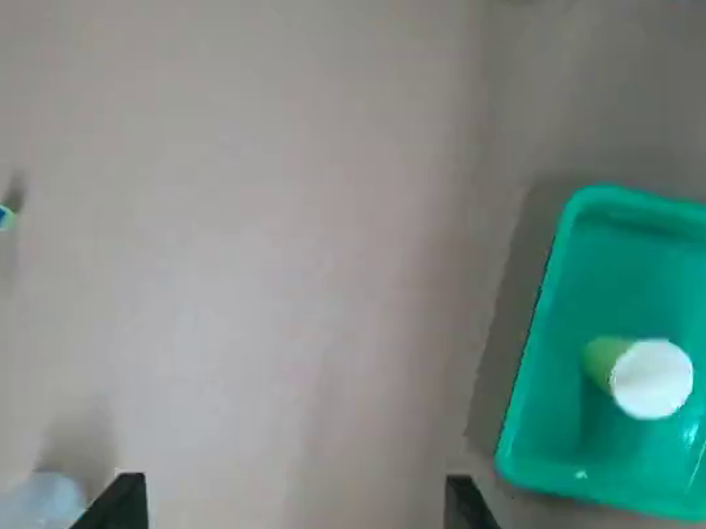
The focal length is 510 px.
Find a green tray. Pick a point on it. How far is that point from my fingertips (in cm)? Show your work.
Where the fingertips would meet: pixel (299, 482), depth ≈ 15.6 cm
Green tray: pixel (610, 478), depth ≈ 57.7 cm
Ahead = object depth − fingertip depth = 57.7 − 15.6 = 42.1 cm
Right of the fingertips ≈ 33.5 cm
Down from the fingertips ≈ 13.4 cm
Total distance = √(ahead² + right² + down²) = √(42.1² + 33.5² + 13.4²) = 55.4 cm
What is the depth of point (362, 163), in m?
0.54
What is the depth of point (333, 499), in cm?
60.4
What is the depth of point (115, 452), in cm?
60.8
